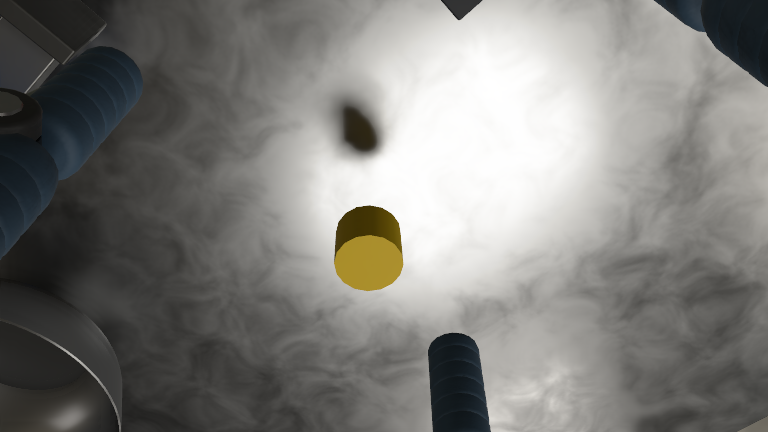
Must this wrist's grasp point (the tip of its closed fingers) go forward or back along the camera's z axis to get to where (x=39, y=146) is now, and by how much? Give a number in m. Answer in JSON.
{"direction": "back", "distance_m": 0.051}

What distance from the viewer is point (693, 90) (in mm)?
597

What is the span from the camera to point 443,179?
640 mm

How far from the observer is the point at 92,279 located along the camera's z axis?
2.273ft

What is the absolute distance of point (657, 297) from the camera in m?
0.729

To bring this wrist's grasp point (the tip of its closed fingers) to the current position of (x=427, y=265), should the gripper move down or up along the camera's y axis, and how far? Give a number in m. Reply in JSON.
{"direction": "down", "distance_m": 0.070}

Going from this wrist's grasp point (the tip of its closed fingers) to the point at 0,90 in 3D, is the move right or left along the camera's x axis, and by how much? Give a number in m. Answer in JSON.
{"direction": "left", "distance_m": 0.075}

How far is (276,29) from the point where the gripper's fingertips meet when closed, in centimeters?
42.7

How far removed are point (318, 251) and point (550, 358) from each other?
1.024ft

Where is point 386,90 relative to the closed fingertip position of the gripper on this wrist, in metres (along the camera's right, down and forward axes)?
(-0.002, -0.097, 0.423)

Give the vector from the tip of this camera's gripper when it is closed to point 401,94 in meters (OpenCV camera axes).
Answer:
(0.012, -0.094, 0.425)

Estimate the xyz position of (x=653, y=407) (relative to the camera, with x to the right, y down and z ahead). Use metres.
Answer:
(0.342, 0.243, 0.826)

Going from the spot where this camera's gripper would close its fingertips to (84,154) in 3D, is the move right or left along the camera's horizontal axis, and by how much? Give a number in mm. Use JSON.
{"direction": "left", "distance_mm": 63}

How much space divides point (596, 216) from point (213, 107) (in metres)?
0.394

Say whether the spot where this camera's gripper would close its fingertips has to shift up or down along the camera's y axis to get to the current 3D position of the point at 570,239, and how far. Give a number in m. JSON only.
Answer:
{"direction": "down", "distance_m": 0.041}

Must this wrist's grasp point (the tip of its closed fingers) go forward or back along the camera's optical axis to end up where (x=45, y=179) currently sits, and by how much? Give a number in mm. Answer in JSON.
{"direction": "back", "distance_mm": 53}

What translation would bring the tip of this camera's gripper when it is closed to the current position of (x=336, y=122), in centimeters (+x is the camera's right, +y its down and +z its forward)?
(-4.8, -7.0, 43.8)

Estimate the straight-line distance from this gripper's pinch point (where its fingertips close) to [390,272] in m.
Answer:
0.369

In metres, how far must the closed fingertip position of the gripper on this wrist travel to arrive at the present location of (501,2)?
0.428

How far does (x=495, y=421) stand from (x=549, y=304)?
197 mm
